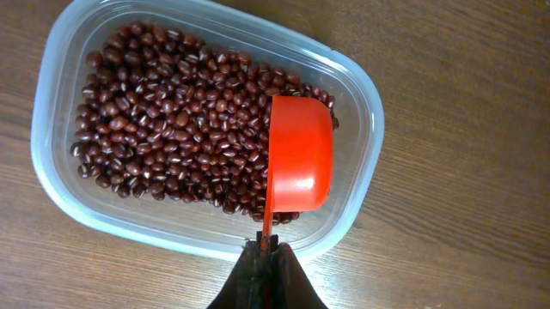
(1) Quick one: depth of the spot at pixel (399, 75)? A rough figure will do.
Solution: 0.22 m.
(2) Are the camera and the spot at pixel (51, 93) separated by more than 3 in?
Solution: Yes.
